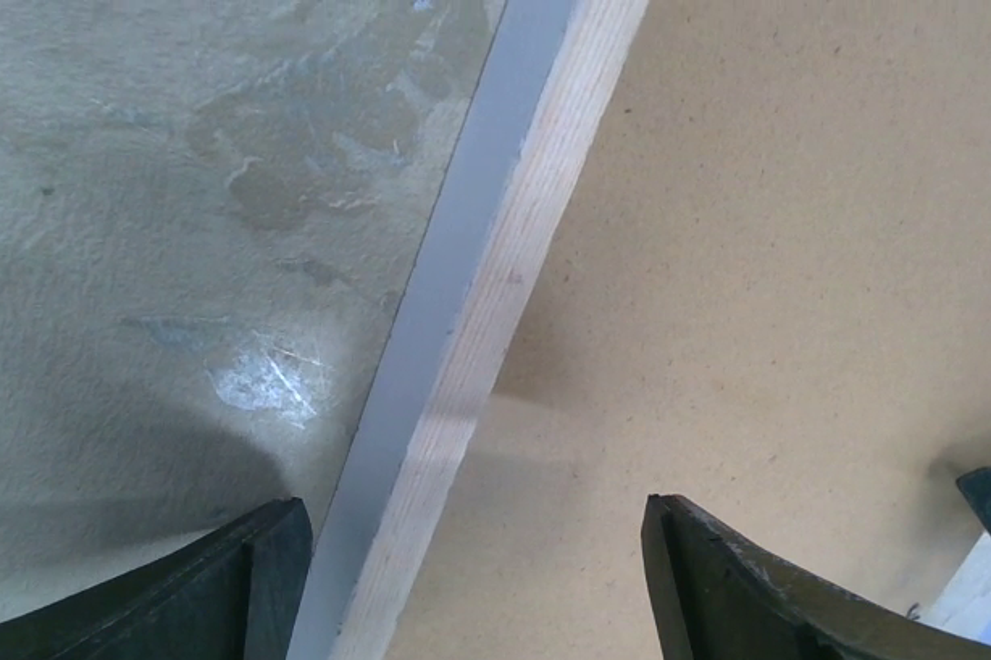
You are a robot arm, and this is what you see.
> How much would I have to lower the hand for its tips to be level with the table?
18 millimeters.
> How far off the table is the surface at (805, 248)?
0 millimeters.
